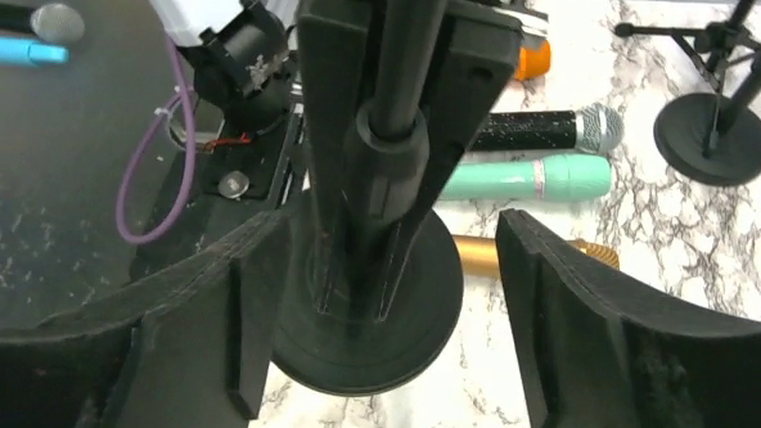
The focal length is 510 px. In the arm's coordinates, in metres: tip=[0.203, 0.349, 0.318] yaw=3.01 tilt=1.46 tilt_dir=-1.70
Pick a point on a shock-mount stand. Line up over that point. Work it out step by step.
Shock-mount stand: pixel (710, 136)
Going straight down, the gripper lands at: (394, 222)
Error right in the picture ~ 0.286 m
Error up in the picture ~ 0.213 m
Picture right, in the arm's axes = (cos(yaw), sin(yaw)) = (cos(3.01), sin(3.01)) = (-0.991, 0.131)
Picture up, in the arm's axes = (-sin(yaw), cos(yaw)) = (-0.131, -0.991)
Move = error right * picture right + error up * picture up = 0.286 * (-0.991, 0.131) + 0.213 * (-0.131, -0.991) = (-0.311, -0.174) m
Goal = tip + move = (0.203, 0.349) + (-0.311, -0.174) = (-0.108, 0.175) m
Length of the move = sqrt((-0.311)**2 + (-0.174)**2) = 0.356 m
Lined up before moving (within 0.02 m)? 0.356 >= 0.02, so no
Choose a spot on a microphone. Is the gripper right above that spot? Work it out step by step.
Microphone: pixel (589, 130)
Going straight down, the gripper lands at: (394, 222)
Error right in the picture ~ 0.169 m
Error up in the picture ~ 0.219 m
Picture right, in the arm's axes = (cos(yaw), sin(yaw)) = (cos(3.01), sin(3.01)) = (-0.991, 0.131)
Picture up, in the arm's axes = (-sin(yaw), cos(yaw)) = (-0.131, -0.991)
Move = error right * picture right + error up * picture up = 0.169 * (-0.991, 0.131) + 0.219 * (-0.131, -0.991) = (-0.196, -0.195) m
Goal = tip + move = (0.203, 0.349) + (-0.196, -0.195) = (0.007, 0.154) m
Length of the move = sqrt((-0.196)**2 + (-0.195)**2) = 0.276 m
Lined up (within 0.02 m)? 0.276 >= 0.02, so no
